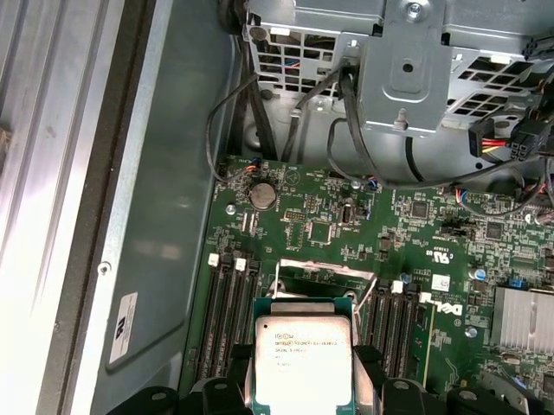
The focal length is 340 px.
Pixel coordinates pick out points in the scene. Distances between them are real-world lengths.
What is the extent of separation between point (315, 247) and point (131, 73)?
18.1cm

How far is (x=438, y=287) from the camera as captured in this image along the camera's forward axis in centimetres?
26.0

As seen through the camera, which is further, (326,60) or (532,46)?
(326,60)

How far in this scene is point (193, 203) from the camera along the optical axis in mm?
239

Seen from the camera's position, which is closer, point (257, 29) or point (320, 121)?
point (257, 29)

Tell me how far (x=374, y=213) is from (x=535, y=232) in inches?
4.87

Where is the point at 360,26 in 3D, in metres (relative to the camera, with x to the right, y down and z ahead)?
(0.049, -0.109, 0.199)

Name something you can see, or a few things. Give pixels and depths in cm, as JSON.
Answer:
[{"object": "case wall", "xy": [164, 173], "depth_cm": 18.0}, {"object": "cpu", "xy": [304, 363], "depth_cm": 14.3}]

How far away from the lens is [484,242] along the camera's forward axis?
0.262 metres

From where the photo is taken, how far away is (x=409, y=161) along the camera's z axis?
275 mm

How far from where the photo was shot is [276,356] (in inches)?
5.65

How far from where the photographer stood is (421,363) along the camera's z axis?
0.230m

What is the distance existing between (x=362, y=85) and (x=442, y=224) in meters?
0.134

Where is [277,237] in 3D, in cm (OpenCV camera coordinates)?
(0.0, 2.0, 27.0)

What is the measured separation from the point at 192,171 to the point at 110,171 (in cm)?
10.1

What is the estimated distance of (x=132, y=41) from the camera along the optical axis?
0.426ft

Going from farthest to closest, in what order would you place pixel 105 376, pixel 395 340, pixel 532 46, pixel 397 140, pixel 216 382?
1. pixel 397 140
2. pixel 395 340
3. pixel 532 46
4. pixel 105 376
5. pixel 216 382

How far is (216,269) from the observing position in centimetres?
26.3
